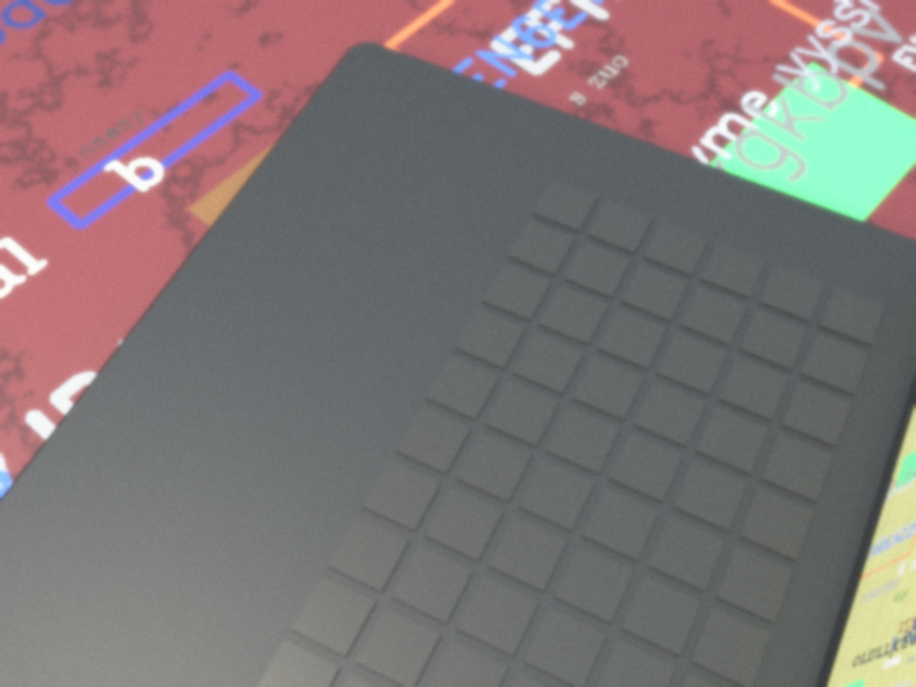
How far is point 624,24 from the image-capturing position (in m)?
0.428

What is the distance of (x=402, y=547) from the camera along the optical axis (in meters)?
0.301

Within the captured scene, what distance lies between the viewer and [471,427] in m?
0.321

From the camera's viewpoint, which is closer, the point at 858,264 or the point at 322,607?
the point at 322,607

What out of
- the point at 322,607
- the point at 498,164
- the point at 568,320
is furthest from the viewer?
the point at 498,164

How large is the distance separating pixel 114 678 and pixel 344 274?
0.135 m

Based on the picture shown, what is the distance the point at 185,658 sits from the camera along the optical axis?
28.5 cm

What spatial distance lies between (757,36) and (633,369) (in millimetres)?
167

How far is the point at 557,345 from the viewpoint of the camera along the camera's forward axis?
0.335 meters

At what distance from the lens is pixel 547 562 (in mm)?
299

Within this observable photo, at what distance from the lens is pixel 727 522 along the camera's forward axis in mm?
306

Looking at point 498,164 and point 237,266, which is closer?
point 237,266

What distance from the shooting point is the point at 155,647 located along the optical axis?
28.6 cm

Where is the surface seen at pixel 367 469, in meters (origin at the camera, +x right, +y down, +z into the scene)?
(-0.025, 0.035, 0.314)

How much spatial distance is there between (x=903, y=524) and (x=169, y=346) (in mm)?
209

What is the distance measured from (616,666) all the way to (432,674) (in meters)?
0.047

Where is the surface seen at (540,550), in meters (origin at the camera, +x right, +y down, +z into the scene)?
(0.022, 0.055, 0.301)

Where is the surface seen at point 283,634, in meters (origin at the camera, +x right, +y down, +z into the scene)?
(-0.045, 0.075, 0.289)

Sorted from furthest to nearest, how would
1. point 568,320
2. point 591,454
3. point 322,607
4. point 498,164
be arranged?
1. point 498,164
2. point 568,320
3. point 591,454
4. point 322,607

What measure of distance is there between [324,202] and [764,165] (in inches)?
6.02

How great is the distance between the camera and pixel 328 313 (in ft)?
1.120

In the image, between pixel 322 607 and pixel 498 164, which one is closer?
pixel 322 607

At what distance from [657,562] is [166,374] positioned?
0.150 m
